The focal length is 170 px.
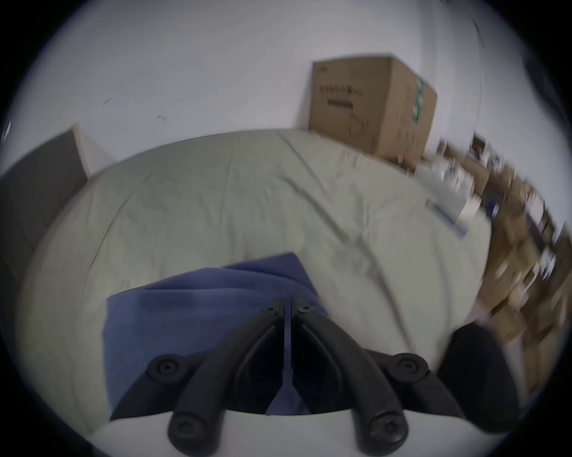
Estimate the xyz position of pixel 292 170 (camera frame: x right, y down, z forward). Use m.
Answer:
(0.015, -0.154, 0.424)

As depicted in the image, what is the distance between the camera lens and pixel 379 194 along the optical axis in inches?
15.11

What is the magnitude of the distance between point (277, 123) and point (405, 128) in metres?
0.762

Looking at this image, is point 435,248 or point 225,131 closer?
point 435,248

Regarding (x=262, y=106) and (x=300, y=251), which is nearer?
(x=300, y=251)

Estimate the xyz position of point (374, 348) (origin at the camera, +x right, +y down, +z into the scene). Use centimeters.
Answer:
(9.9, 13.4, 14.2)

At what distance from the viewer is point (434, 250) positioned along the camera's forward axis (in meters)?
0.260

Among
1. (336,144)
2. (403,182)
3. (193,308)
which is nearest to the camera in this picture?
(193,308)

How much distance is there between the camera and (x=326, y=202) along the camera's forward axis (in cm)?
32.2

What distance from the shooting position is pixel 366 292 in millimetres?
193

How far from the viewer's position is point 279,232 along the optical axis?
254 mm

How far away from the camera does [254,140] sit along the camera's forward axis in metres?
0.659

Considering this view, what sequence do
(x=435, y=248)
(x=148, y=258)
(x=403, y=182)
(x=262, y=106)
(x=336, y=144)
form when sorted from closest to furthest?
(x=148, y=258) < (x=435, y=248) < (x=403, y=182) < (x=336, y=144) < (x=262, y=106)

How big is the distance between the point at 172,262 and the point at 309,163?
43.4cm

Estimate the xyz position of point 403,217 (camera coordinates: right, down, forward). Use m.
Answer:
(0.264, -0.027, 0.324)

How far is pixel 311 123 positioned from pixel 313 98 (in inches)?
7.32

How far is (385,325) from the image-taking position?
16.1 cm

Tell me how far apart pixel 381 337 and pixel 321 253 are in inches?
5.41

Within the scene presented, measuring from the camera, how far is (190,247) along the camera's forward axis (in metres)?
0.217

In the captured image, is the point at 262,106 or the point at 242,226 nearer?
the point at 242,226

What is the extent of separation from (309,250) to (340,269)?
0.050 metres

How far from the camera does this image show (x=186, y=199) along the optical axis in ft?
0.989

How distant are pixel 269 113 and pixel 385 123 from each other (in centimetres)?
68.5
